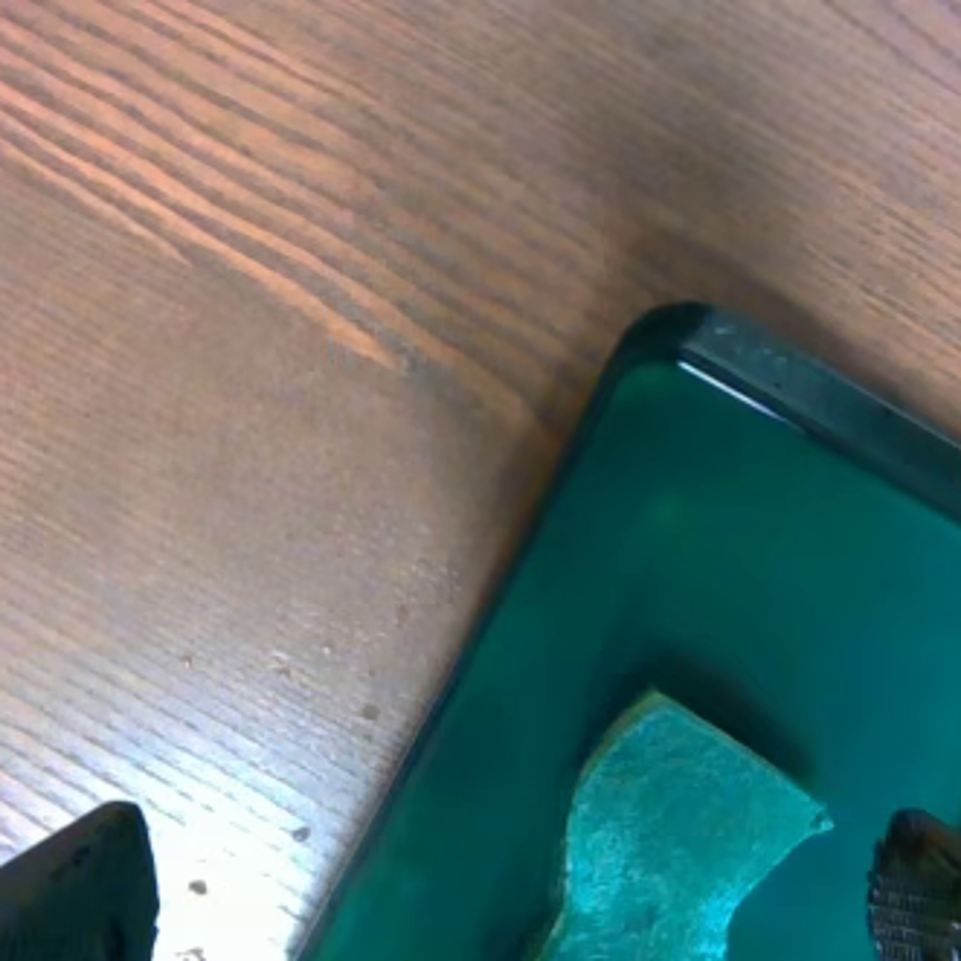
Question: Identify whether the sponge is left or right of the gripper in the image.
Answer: right

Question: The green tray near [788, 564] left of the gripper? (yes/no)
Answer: no

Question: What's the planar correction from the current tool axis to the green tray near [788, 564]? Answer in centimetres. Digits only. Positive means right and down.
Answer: 9.0, 7.7

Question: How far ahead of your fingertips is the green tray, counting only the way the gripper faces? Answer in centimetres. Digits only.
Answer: 20.3

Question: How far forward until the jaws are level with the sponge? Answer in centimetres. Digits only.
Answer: 14.0

